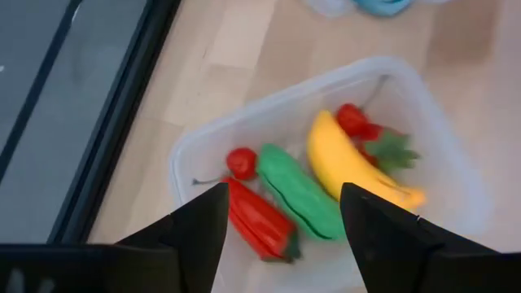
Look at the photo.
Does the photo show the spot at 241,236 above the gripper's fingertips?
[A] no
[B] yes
A
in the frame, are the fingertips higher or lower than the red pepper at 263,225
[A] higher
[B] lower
A
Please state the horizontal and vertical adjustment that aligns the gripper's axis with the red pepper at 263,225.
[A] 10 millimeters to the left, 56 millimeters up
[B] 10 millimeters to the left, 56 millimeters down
B
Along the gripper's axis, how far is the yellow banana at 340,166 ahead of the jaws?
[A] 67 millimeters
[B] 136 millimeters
A
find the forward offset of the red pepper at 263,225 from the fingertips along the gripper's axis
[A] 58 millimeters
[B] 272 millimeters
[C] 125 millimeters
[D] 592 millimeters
A
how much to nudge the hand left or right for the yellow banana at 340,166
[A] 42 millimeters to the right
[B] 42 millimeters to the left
A
